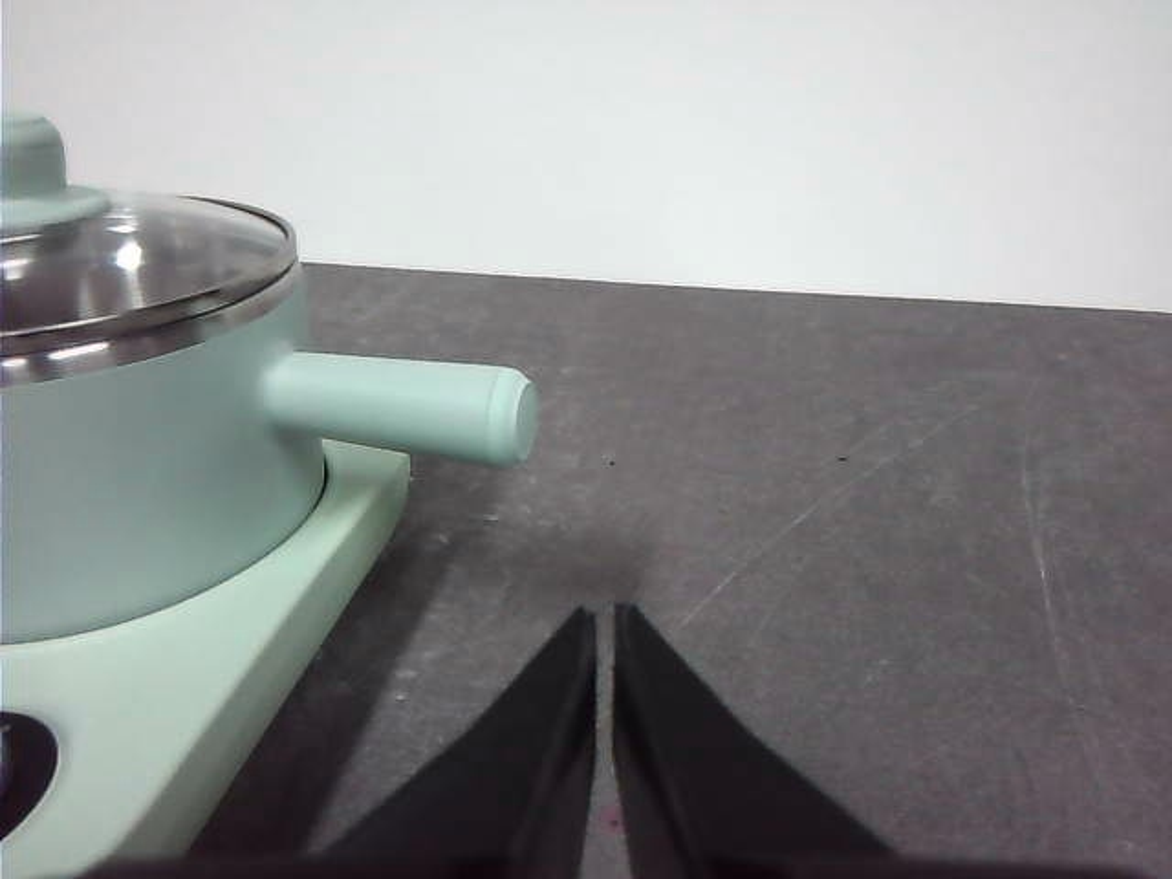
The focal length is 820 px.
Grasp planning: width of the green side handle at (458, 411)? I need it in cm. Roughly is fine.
Best guess: 3 centimeters.
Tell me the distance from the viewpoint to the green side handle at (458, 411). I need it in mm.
247 millimeters.
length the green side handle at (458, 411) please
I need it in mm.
About 85 millimeters.
